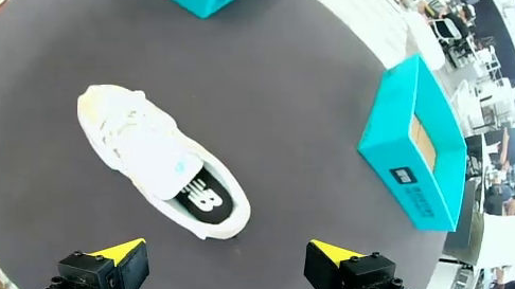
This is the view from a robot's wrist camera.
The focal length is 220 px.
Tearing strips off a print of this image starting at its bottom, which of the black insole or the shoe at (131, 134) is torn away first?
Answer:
the black insole
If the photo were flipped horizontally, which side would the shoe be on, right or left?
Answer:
right
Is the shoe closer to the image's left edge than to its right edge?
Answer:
yes
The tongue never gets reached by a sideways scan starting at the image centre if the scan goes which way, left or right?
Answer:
right
